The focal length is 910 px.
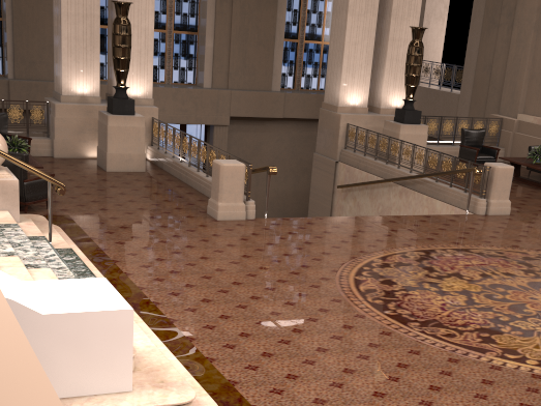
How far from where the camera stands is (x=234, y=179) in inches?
531

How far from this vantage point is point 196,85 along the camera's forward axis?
2628 cm

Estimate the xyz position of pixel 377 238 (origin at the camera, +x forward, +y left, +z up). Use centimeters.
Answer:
(1316, -153, -51)

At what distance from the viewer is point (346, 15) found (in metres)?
19.6

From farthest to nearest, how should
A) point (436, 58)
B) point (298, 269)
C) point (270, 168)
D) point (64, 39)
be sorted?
point (436, 58), point (64, 39), point (270, 168), point (298, 269)

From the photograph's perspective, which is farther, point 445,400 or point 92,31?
point 92,31

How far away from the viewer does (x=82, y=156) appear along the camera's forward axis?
694 inches

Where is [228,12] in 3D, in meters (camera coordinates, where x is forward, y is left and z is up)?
(25.63, 1.11, 4.93)

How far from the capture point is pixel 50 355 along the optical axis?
21.6 ft

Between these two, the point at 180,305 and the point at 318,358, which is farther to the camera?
the point at 180,305

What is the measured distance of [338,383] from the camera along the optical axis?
7728 millimetres

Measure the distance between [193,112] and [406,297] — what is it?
15.8m

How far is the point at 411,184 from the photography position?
1730 centimetres

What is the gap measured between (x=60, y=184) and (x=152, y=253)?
146 cm

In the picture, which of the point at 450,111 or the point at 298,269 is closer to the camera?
the point at 298,269

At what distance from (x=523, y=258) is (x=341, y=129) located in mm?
7633

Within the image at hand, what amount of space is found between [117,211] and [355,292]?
4.49 meters

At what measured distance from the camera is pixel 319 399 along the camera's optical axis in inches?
290

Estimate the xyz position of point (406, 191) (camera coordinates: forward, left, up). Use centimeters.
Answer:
(1741, -255, 21)

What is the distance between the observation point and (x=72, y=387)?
6.69m

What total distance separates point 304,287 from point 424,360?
2.37 meters

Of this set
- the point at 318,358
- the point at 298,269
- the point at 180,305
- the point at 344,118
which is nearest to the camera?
the point at 318,358

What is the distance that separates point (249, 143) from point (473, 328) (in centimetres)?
1791
